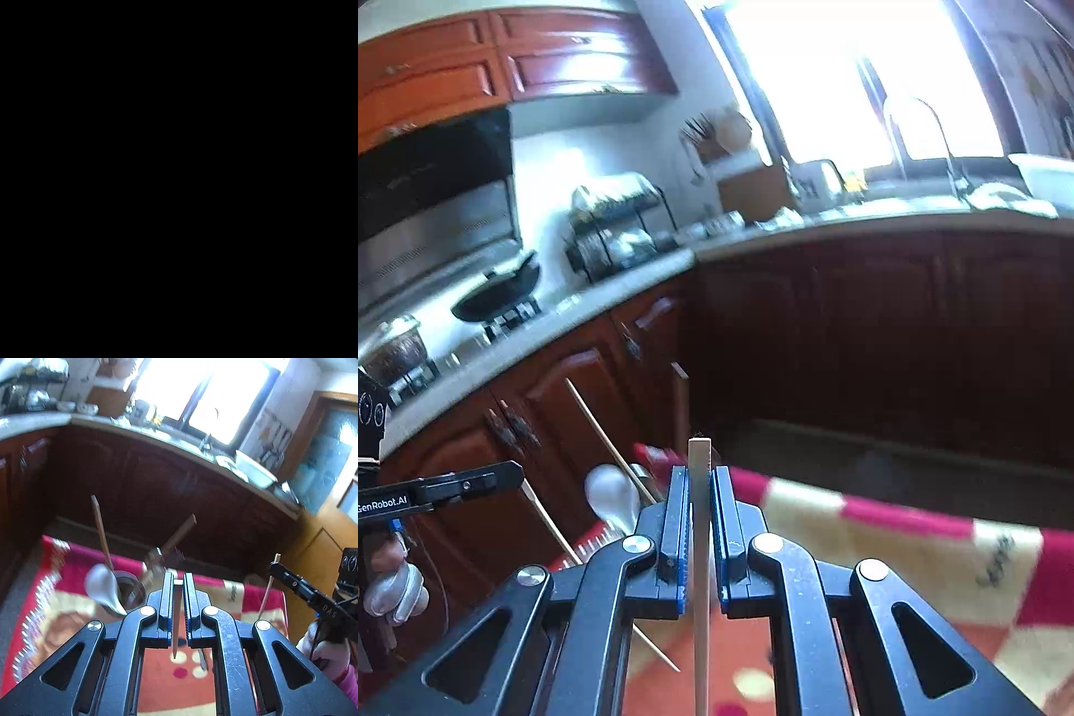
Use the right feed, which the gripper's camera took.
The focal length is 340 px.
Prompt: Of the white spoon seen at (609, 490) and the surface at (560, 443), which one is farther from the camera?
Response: The surface at (560, 443).

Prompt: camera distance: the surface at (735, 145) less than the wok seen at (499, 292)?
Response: Nope.

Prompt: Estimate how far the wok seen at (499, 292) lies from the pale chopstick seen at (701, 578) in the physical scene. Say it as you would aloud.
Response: Ninety-seven centimetres.

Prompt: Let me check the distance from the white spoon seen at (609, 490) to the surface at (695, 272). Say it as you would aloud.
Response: Ninety-seven centimetres.

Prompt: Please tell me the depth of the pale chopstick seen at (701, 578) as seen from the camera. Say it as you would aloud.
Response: Eleven centimetres.

